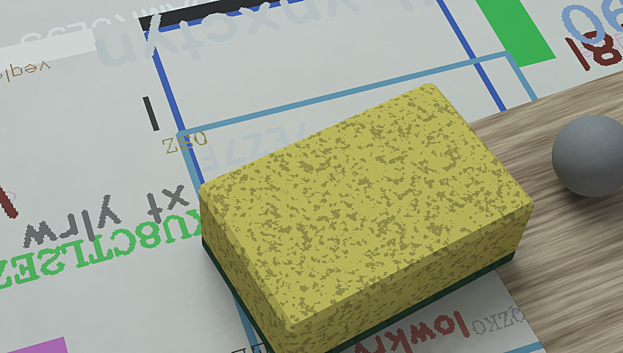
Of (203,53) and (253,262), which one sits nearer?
(253,262)

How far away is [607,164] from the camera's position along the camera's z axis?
1.248 feet

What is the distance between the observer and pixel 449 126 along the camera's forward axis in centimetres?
37.3

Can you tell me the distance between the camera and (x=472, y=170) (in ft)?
1.19

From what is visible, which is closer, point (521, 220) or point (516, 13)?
point (521, 220)

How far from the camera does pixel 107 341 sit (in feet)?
1.18

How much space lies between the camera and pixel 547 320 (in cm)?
37.2

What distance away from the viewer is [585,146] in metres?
0.38

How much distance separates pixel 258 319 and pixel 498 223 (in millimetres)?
87

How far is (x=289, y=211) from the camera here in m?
0.35

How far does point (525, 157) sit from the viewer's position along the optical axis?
41.3cm

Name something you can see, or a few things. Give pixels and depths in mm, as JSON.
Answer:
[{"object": "ball", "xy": [590, 155], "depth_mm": 381}]

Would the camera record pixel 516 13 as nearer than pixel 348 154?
No

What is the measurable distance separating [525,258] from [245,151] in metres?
0.12

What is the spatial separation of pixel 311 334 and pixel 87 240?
0.10 m

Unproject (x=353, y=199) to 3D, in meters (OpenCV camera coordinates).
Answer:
(0.014, 0.008, 0.352)

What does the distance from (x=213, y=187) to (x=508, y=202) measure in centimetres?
10.1

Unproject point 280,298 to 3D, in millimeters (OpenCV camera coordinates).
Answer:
(-10, 39, 329)
